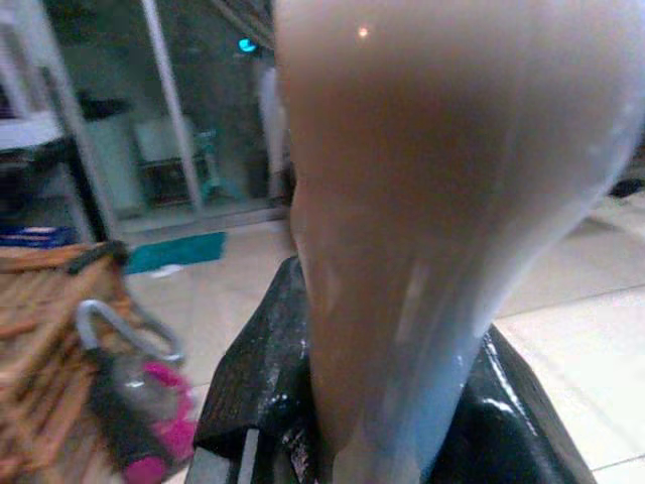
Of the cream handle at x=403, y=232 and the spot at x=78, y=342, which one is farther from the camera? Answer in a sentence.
In terms of distance to the camera, between the spot at x=78, y=342 and the cream handle at x=403, y=232 the larger belongs to the spot at x=78, y=342.
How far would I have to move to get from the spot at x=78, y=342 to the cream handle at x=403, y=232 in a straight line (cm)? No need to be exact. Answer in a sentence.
The distance of the spot at x=78, y=342 from the cream handle at x=403, y=232 is about 110 cm.
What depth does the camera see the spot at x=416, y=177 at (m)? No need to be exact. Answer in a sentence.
The distance from the camera to the spot at x=416, y=177 is 0.05 m.
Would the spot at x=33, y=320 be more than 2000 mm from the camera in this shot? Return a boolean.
False
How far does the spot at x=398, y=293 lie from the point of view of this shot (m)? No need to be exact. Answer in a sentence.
From the viewpoint of this photo, the spot at x=398, y=293 is 0.06 m away.
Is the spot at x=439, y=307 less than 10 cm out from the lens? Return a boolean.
True
